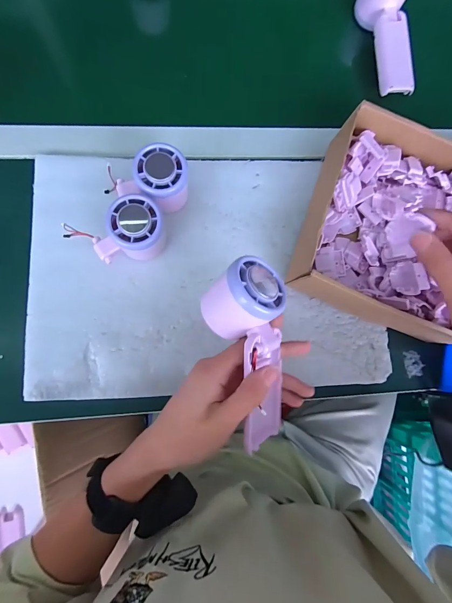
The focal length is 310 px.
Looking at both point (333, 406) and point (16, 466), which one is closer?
point (333, 406)

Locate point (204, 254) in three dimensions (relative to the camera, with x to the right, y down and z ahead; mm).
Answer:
(-25, -54, 364)

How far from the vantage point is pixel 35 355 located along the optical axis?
335 millimetres

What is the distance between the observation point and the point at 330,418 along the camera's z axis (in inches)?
21.65

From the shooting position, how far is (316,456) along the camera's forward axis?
511mm

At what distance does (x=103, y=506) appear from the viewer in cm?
26.9

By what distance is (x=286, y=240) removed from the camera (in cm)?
37.2

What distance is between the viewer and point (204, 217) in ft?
1.199

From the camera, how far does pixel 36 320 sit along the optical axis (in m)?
0.340

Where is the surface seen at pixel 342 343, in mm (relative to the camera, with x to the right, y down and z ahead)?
(138, 50, 370)

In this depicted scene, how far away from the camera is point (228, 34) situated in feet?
2.103

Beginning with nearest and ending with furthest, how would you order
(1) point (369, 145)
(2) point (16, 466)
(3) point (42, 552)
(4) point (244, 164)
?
(3) point (42, 552), (1) point (369, 145), (4) point (244, 164), (2) point (16, 466)

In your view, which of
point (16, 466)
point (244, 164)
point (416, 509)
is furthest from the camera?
point (16, 466)

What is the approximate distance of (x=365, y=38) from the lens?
1.466 feet

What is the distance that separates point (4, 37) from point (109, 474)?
2.639 feet

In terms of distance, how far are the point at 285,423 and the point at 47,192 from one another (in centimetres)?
47.5

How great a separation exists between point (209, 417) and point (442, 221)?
0.233 metres

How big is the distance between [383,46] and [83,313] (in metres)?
0.498

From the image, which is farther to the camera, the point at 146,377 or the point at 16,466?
the point at 16,466

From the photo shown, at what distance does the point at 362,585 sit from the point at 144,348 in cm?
27.7

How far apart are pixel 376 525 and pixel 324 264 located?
262mm

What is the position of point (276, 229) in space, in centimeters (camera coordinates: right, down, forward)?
(6.1, -8.6, 37.3)
